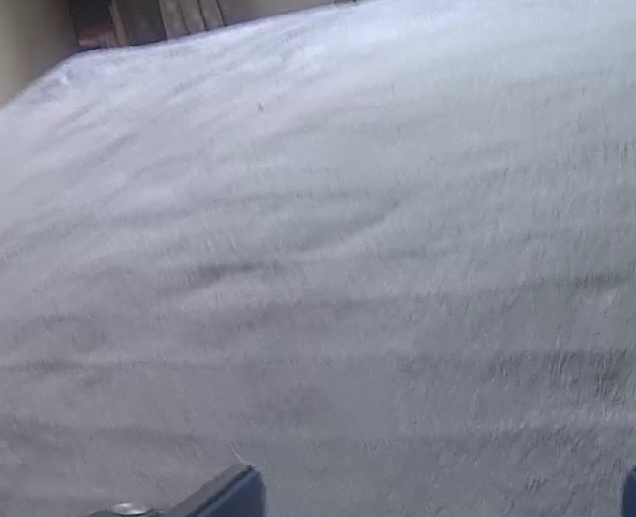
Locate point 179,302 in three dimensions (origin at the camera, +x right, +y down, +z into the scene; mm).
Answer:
(-100, 31, 513)

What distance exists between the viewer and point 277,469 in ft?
1.096

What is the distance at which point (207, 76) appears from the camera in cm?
123.5

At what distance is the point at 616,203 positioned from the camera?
1.507 feet

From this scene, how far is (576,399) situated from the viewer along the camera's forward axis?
313 mm

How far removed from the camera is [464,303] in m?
0.410

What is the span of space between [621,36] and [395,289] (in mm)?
595

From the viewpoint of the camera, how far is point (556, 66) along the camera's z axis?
0.768 meters

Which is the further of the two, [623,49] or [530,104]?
[623,49]

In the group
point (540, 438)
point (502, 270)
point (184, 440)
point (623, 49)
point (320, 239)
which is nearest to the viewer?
point (540, 438)

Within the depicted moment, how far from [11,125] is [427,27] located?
2.922 ft

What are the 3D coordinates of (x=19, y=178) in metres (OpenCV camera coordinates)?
(-0.446, -0.121, 1.005)

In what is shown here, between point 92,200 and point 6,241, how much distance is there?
4.36 inches

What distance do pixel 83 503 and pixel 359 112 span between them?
0.557 meters

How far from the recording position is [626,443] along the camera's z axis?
0.278m

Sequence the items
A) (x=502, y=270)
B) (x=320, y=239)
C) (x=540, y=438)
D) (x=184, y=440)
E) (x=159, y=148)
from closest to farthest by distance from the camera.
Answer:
(x=540, y=438) < (x=184, y=440) < (x=502, y=270) < (x=320, y=239) < (x=159, y=148)

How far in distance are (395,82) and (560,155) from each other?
14.21 inches

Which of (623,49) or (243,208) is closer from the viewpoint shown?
(243,208)

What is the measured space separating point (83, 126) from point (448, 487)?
105.5cm

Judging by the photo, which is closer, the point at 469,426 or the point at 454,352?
the point at 469,426

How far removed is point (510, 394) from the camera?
13.02 inches

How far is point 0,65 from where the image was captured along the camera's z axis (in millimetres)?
2358

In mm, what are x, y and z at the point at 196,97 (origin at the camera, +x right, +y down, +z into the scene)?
(-196, -254, 1118)
